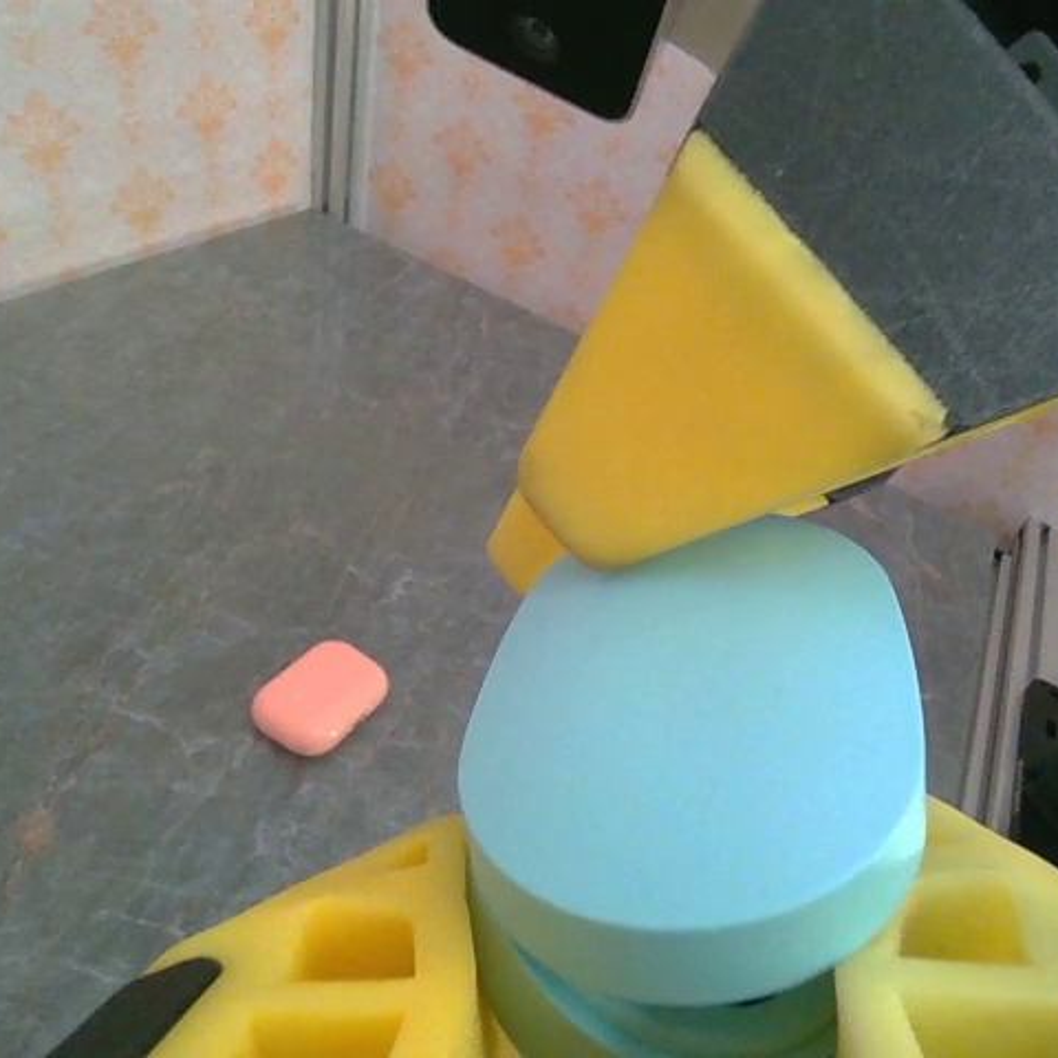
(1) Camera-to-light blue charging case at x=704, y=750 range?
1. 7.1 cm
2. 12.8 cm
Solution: 1
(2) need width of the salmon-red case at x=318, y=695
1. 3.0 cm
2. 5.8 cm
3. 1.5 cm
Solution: 2
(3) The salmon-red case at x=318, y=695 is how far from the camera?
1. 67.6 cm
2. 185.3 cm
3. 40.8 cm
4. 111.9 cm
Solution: 3
